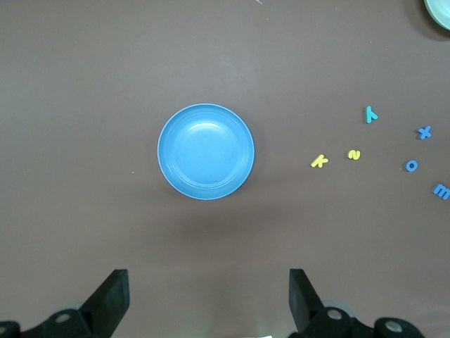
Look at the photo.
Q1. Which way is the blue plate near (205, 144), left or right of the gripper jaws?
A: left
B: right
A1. A

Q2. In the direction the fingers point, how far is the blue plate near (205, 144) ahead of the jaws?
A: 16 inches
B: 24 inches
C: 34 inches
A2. A

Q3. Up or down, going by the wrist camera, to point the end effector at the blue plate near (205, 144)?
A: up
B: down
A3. A

